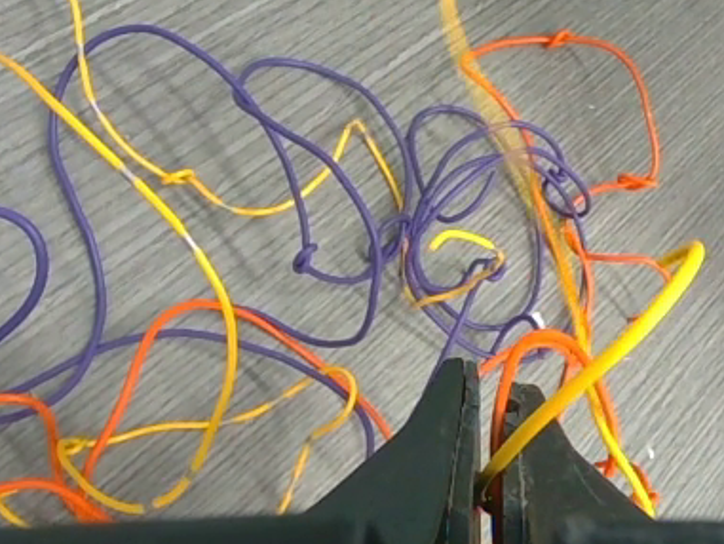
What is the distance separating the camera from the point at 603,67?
0.956 ft

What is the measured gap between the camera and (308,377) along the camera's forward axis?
23.1 cm

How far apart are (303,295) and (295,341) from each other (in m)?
0.013

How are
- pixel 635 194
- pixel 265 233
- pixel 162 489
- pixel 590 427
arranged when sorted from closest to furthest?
1. pixel 162 489
2. pixel 265 233
3. pixel 590 427
4. pixel 635 194

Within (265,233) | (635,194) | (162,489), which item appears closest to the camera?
(162,489)

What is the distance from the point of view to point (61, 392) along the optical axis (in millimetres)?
209

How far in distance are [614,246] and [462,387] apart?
0.167 m

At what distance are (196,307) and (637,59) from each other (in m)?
0.186

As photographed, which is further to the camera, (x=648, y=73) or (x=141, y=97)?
(x=648, y=73)

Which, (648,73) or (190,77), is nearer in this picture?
(190,77)

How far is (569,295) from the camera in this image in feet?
0.875

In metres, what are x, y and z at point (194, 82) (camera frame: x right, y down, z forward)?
(-0.044, -0.051, 0.236)

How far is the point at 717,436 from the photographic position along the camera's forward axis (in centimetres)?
27.8

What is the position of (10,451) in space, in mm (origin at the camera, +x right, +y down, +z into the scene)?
(-79, 41, 203)

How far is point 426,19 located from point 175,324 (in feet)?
0.410

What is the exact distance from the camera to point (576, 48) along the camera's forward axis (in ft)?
0.947

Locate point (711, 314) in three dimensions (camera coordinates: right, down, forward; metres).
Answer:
(0.130, 0.016, 0.288)

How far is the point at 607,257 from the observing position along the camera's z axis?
0.275m

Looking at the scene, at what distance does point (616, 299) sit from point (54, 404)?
6.83 inches

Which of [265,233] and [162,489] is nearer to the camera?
[162,489]

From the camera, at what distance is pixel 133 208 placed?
0.224 meters

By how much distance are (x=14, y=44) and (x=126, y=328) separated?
0.075 metres

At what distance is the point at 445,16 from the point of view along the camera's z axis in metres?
0.271
